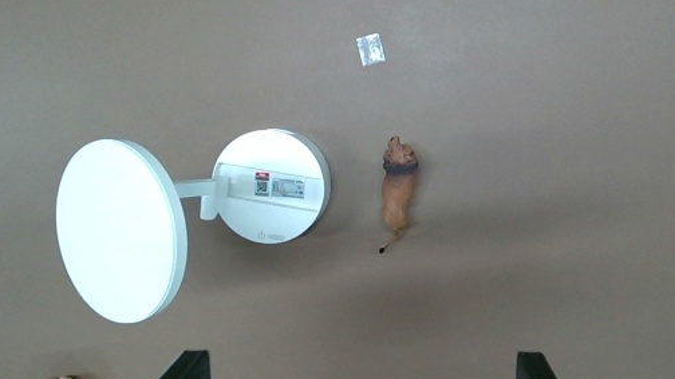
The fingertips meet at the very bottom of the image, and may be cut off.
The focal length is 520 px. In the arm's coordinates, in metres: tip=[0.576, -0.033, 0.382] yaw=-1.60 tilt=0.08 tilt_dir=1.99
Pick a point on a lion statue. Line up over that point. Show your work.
Lion statue: pixel (397, 192)
Spot straight below the gripper: (412, 188)
Gap right in the picture: about -0.014 m
Gap up in the picture: about -0.002 m
Picture right, in the arm's axes = (cos(yaw), sin(yaw)) = (cos(-1.60), sin(-1.60)) = (-0.029, -1.000)
Picture up, in the arm's axes = (-sin(yaw), cos(yaw)) = (1.000, -0.029)
Move = gap right * picture right + gap up * picture up = -0.014 * (-0.029, -1.000) + (-0.002) * (1.000, -0.029) = (-0.002, 0.014) m
Goal = tip + move = (0.576, -0.033) + (-0.002, 0.014) = (0.574, -0.019) m
Distance to move = sqrt((-0.002)^2 + 0.014^2) = 0.014 m
Lined up already (within 0.02 m)? 0.014 < 0.02, so yes
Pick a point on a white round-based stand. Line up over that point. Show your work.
White round-based stand: pixel (269, 186)
Spot straight below the gripper: (412, 188)
Gap right in the picture: about -0.148 m
Gap up in the picture: about 0.000 m
Picture right, in the arm's axes = (cos(yaw), sin(yaw)) = (cos(-1.60), sin(-1.60)) = (-0.029, -1.000)
Picture up, in the arm's axes = (-sin(yaw), cos(yaw)) = (1.000, -0.029)
Move = gap right * picture right + gap up * picture up = -0.148 * (-0.029, -1.000) + 0.000 * (1.000, -0.029) = (0.004, 0.148) m
Goal = tip + move = (0.576, -0.033) + (0.004, 0.148) = (0.580, 0.115) m
Distance to move = sqrt(0.004^2 + 0.148^2) = 0.148 m
Lined up already (within 0.02 m)? 0.148 >= 0.02, so no
